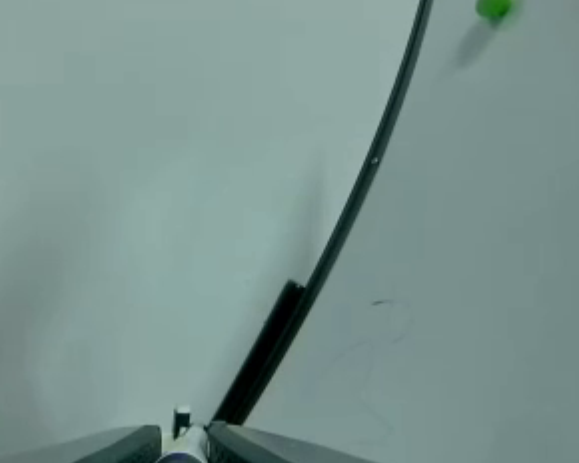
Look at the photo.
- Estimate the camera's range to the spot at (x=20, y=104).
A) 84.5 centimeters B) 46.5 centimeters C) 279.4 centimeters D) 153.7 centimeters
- B
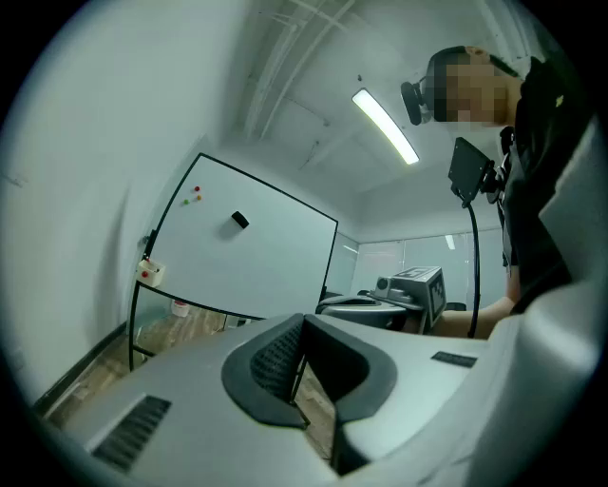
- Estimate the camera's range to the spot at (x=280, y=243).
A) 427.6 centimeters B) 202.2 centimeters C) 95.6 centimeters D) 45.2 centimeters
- C
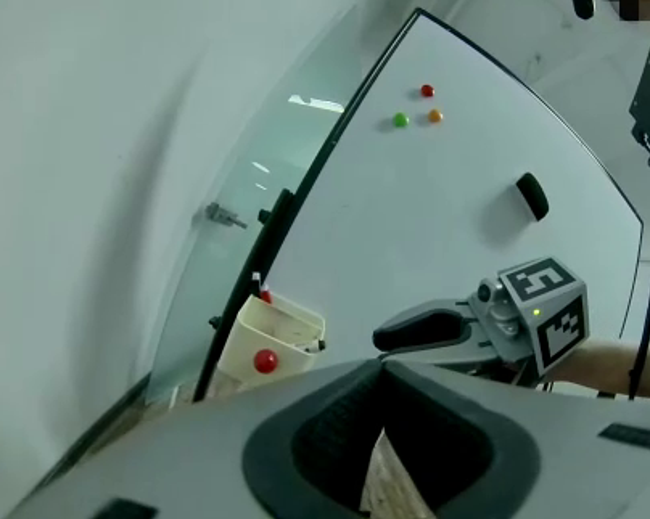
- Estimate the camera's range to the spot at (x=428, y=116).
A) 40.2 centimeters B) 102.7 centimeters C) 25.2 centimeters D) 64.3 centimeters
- A
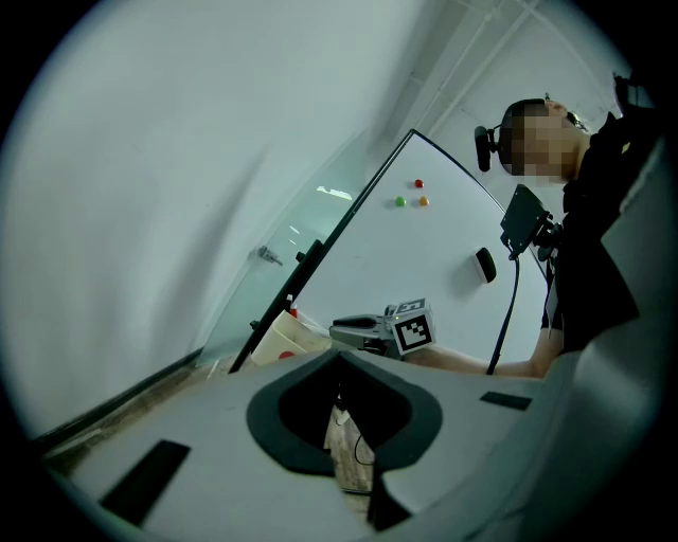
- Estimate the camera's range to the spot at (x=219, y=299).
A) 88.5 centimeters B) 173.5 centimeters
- A
